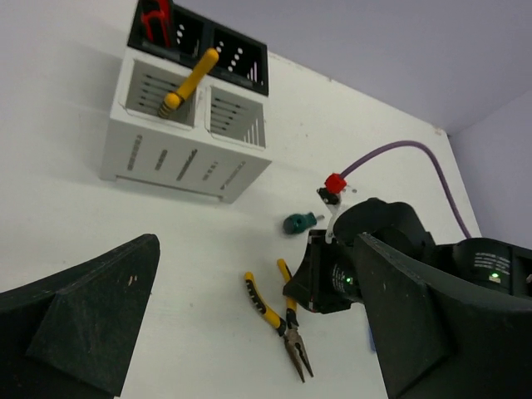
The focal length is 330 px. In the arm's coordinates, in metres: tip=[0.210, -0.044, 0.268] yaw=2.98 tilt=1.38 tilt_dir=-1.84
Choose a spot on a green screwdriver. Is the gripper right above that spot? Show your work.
Green screwdriver: at (296, 224)
Where the gripper would land: (144, 315)
Error right in the image ≈ 0.197 m
Error up in the image ≈ 0.142 m
Image right, in the arm's axes = (cos(yaw), sin(yaw)) = (cos(2.98), sin(2.98)) = (-0.987, 0.161)
Image up, in the arm's axes = (-sin(yaw), cos(yaw)) = (-0.161, -0.987)
Move = error right × image right + error up × image up = 0.197 × (-0.987, 0.161) + 0.142 × (-0.161, -0.987) = (-0.217, -0.108) m
Goal = tip + move = (0.210, -0.044) + (-0.217, -0.108) = (-0.007, -0.152) m
Distance to move = √((-0.217)² + (-0.108)²) = 0.242 m
Lined up (within 0.02 m)? 0.242 ≥ 0.02, so no
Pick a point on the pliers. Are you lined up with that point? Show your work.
Pliers: at (287, 328)
Where the gripper would land: (144, 315)
Error right in the image ≈ 0.190 m
Error up in the image ≈ -0.008 m
Image right, in the arm's axes = (cos(yaw), sin(yaw)) = (cos(2.98), sin(2.98)) = (-0.987, 0.161)
Image up, in the arm's axes = (-sin(yaw), cos(yaw)) = (-0.161, -0.987)
Move = error right × image right + error up × image up = 0.190 × (-0.987, 0.161) + (-0.008) × (-0.161, -0.987) = (-0.186, 0.038) m
Goal = tip + move = (0.210, -0.044) + (-0.186, 0.038) = (0.024, -0.006) m
Distance to move = √((-0.186)² + 0.038²) = 0.190 m
Lined up (within 0.02 m)? 0.190 ≥ 0.02, so no
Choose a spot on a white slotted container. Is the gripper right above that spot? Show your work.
White slotted container: at (209, 150)
Where the gripper would land: (144, 315)
Error right in the image ≈ 0.024 m
Error up in the image ≈ 0.168 m
Image right, in the arm's axes = (cos(yaw), sin(yaw)) = (cos(2.98), sin(2.98)) = (-0.987, 0.161)
Image up, in the arm's axes = (-sin(yaw), cos(yaw)) = (-0.161, -0.987)
Move = error right × image right + error up × image up = 0.024 × (-0.987, 0.161) + 0.168 × (-0.161, -0.987) = (-0.051, -0.162) m
Goal = tip + move = (0.210, -0.044) + (-0.051, -0.162) = (0.159, -0.206) m
Distance to move = √((-0.051)² + (-0.162)²) = 0.170 m
Lined up (within 0.02 m)? 0.170 ≥ 0.02, so no
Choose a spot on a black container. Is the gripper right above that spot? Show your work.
Black container: at (243, 62)
Where the gripper would land: (144, 315)
Error right in the image ≈ 0.071 m
Error up in the image ≈ 0.365 m
Image right, in the arm's axes = (cos(yaw), sin(yaw)) = (cos(2.98), sin(2.98)) = (-0.987, 0.161)
Image up, in the arm's axes = (-sin(yaw), cos(yaw)) = (-0.161, -0.987)
Move = error right × image right + error up × image up = 0.071 × (-0.987, 0.161) + 0.365 × (-0.161, -0.987) = (-0.129, -0.349) m
Goal = tip + move = (0.210, -0.044) + (-0.129, -0.349) = (0.081, -0.393) m
Distance to move = √((-0.129)² + (-0.349)²) = 0.372 m
Lined up (within 0.02 m)? 0.372 ≥ 0.02, so no
